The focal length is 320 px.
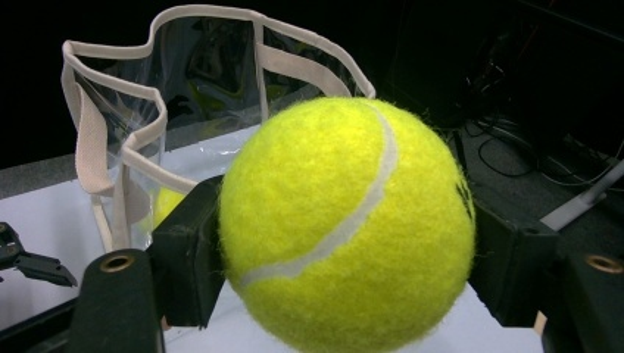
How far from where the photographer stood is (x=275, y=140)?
72mm

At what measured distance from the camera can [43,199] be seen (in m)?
0.391

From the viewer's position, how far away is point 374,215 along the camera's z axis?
6.1cm

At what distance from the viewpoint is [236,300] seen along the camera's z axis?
1.091 ft

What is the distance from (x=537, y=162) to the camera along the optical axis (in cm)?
153.4

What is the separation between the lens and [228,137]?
508 millimetres

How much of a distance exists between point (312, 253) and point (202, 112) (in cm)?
40.8

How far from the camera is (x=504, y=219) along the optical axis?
0.238 feet

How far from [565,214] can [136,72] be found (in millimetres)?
1600

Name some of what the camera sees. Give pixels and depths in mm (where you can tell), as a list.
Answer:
- held ball [346, 224]: 61 mm
- bag [118, 138]

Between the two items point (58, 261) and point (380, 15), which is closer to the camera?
point (58, 261)

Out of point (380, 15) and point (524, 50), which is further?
point (524, 50)

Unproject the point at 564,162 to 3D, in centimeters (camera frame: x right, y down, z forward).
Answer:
(125.7, -6.7, 157.6)

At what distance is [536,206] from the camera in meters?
1.367

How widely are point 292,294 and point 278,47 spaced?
334 millimetres

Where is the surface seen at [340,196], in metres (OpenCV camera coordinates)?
(0.006, 0.004, 0.061)

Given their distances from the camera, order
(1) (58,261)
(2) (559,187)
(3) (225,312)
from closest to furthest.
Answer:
1. (1) (58,261)
2. (3) (225,312)
3. (2) (559,187)

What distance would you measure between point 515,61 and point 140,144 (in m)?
1.942
